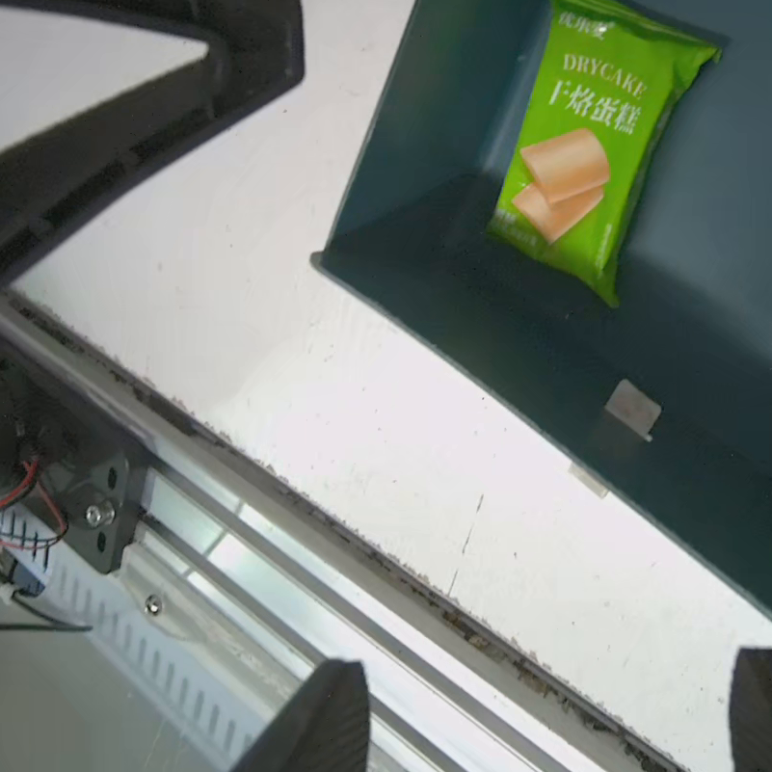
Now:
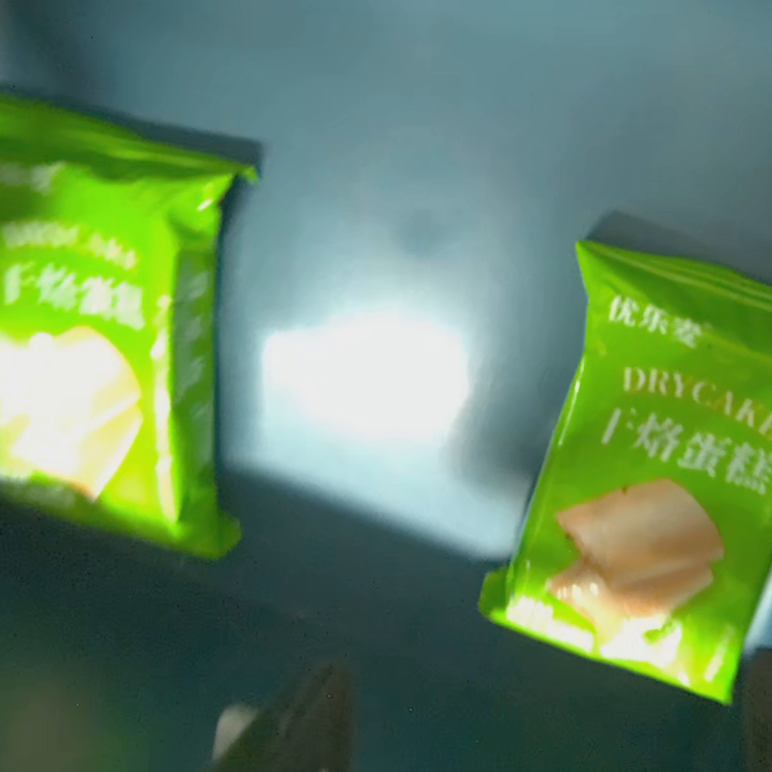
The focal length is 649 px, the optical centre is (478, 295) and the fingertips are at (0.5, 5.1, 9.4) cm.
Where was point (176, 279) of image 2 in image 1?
[662, 109]
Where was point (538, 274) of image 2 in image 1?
out of view
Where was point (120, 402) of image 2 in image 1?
[593, 182]
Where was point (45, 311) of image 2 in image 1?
[568, 114]
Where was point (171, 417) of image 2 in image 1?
[624, 198]
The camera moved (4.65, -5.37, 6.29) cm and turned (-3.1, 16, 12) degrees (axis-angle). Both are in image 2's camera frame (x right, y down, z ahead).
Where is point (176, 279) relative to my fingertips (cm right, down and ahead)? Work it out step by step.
In image 1: (662, 109)
Lens distortion: small
Corrected for the turn = (662, 109) rotated by (3.1, -16, -12) degrees = (434, 61)
Shift in x = 434 - 176 = 258 px
Pixels from centre = 434 - 478 = -44 px
Depth = (focal length * move right - pixels from centre * move ahead) / shift = (649 * 4.65 - (-44) * 6.29) / 258 = (3017.85 - (-276.76)) / 258 = 3294.61 / 258 = 12.8 cm
Right of the camera = (x - centre x) * depth / focal length = (176 - 478) * 12.8 / 649 = -6.0 cm
Down from the camera = (y - centre y) * depth / focal length = (279 - 295) * 12.8 / 649 = -0.3 cm
Offset = (right, down, depth) - fingertips = (-6.0, -0.3, 12.8) - (0.5, 5.1, 9.4) = (-6.5, -5.4, 3.4) cm
Between the fingers? no
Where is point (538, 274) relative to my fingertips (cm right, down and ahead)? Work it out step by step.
In image 1: out of view, so can't triangulate
Depth ~ 12.9 cm
Right of the camera = (x - centre x) * depth / focal length = (538 - 478) * 12.9 / 649 = 1.2 cm
Down from the camera = (y - centre y) * depth / focal length = (274 - 295) * 12.9 / 649 = -0.4 cm
Offset = (right, down, depth) - fingertips = (1.2, -0.4, 12.9) - (0.5, 5.1, 9.4) = (0.7, -5.5, 3.5) cm
Between the fingers? no
